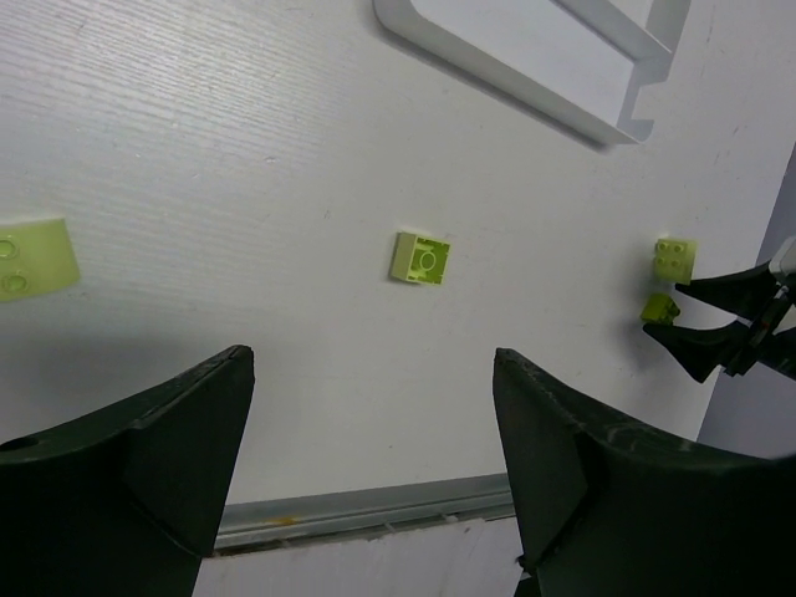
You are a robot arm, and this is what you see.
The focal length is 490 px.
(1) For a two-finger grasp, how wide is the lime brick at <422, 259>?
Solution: 3.9 centimeters
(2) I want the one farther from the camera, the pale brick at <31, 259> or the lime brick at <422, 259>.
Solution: the lime brick
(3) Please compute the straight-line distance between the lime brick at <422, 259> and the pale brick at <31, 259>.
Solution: 22.2 centimeters
